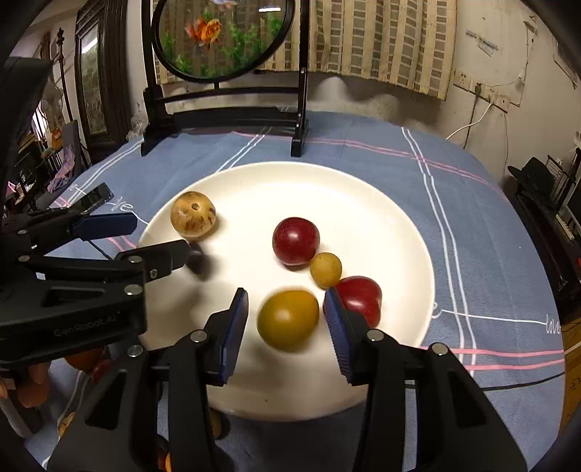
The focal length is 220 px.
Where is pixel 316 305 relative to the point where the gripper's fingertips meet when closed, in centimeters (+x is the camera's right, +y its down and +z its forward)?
(1.7, 0.6, 0.5)

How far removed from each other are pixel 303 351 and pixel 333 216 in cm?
13.8

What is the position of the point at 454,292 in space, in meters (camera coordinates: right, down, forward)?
(0.156, 0.052, 0.161)

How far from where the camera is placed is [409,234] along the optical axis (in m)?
0.185

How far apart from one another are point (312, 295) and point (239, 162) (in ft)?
0.893

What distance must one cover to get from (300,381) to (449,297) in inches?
5.87

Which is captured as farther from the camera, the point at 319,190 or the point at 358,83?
the point at 358,83

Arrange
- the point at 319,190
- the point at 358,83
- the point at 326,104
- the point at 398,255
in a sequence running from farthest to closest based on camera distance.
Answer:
1. the point at 326,104
2. the point at 358,83
3. the point at 319,190
4. the point at 398,255

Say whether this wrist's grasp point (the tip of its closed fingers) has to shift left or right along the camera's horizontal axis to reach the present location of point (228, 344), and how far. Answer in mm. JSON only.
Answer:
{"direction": "left", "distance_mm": 23}

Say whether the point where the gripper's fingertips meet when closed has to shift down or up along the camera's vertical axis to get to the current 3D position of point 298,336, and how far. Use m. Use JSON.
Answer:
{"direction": "down", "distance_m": 0.023}

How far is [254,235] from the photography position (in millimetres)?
215

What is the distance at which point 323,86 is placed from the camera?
82.6 cm

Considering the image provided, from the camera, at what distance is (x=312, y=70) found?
70.8 centimetres

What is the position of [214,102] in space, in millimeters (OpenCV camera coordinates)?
(-390, -723, 1000)

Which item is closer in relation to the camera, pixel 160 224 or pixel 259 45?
pixel 160 224

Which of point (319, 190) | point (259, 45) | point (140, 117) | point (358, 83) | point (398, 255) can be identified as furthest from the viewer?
point (140, 117)

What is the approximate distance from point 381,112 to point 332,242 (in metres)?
0.922

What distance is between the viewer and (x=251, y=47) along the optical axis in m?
0.287

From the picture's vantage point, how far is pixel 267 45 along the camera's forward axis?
28.0 cm

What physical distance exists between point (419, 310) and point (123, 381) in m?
0.172

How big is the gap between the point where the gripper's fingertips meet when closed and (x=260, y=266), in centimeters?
6.7

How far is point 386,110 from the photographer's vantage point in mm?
810

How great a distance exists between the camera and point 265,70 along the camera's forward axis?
73.3 centimetres

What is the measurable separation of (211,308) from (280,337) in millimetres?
68

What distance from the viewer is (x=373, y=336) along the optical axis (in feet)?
0.226

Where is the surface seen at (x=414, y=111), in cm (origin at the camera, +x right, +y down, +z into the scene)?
(56.3, -55.6, 76.0)

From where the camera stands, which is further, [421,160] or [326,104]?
[326,104]
